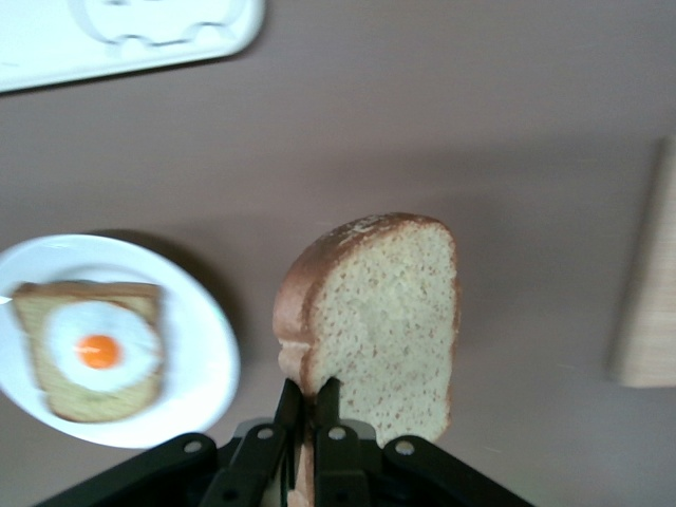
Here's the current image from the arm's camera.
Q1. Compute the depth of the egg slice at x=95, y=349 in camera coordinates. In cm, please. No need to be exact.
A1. 35 centimetres

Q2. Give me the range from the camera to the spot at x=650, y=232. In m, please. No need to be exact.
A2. 0.35 metres

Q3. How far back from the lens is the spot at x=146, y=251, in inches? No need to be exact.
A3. 13 inches

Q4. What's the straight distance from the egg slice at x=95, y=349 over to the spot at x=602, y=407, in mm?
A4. 498 millimetres

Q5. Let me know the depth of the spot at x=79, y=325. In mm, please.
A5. 345 millimetres

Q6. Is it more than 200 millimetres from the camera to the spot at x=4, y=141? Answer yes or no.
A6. Yes

